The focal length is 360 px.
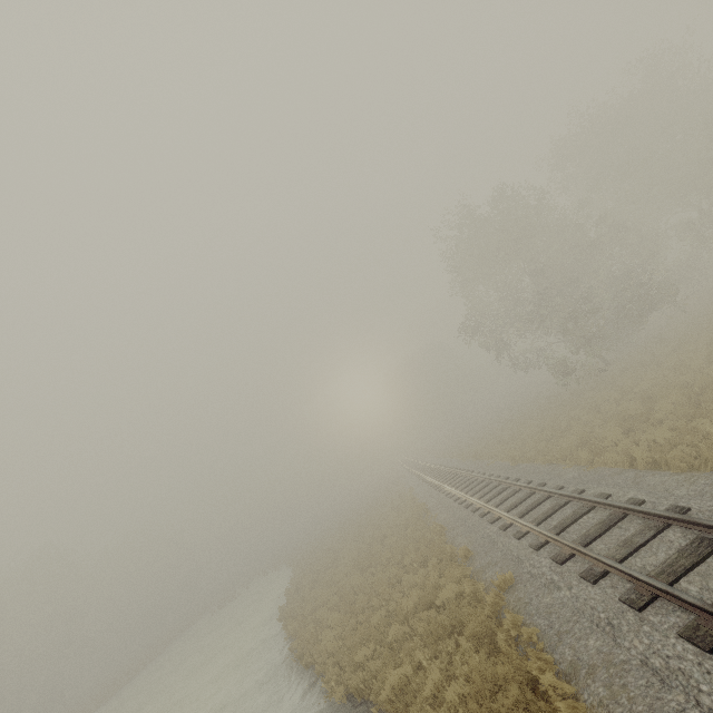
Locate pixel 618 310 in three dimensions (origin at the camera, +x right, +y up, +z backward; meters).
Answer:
(19.55, 3.44, -26.56)

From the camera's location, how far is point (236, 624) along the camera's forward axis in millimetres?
30656

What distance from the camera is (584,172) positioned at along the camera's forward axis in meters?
31.0

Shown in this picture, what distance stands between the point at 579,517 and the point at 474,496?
8467mm

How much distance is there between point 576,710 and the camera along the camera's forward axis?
5043mm

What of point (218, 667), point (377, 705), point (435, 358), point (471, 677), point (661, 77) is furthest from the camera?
point (435, 358)

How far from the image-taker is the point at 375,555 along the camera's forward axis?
66.4 ft

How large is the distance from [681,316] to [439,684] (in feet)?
110

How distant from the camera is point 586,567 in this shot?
24.2 feet

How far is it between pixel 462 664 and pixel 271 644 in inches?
594

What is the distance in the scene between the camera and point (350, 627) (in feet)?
42.4

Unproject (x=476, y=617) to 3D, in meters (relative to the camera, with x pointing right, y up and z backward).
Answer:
(2.75, -5.99, -8.18)

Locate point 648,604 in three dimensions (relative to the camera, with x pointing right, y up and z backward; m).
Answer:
(4.60, -3.90, -5.61)

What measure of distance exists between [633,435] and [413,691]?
36.9 feet

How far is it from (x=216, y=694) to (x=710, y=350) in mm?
28675

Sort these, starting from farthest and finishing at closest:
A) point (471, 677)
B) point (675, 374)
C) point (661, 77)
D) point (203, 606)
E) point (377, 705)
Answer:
point (203, 606) → point (661, 77) → point (675, 374) → point (377, 705) → point (471, 677)

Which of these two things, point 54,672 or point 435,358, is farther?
point 435,358

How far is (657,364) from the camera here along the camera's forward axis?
20.3 metres

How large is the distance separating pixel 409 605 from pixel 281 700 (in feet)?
19.8

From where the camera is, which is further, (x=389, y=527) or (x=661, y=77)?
(x=661, y=77)

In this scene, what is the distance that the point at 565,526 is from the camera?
928cm

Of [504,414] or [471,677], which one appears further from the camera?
[504,414]
